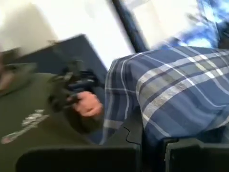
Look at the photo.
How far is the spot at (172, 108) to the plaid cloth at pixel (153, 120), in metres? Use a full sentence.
The vector from the spot at (172, 108) to the plaid cloth at pixel (153, 120) has a length of 0.01 m.

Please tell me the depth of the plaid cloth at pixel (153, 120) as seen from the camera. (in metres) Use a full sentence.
The camera is separated from the plaid cloth at pixel (153, 120) by 0.08 m.

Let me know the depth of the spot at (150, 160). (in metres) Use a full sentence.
The camera's distance to the spot at (150, 160) comes out to 0.08 m.

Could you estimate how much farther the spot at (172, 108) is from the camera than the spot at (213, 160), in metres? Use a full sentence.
The spot at (172, 108) is more remote from the camera than the spot at (213, 160) by 0.04 m.

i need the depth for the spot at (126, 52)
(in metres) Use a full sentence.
The spot at (126, 52) sits 3.23 m from the camera.

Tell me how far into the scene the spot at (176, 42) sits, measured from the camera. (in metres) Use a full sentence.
From the look of it, the spot at (176, 42) is 2.91 m from the camera.

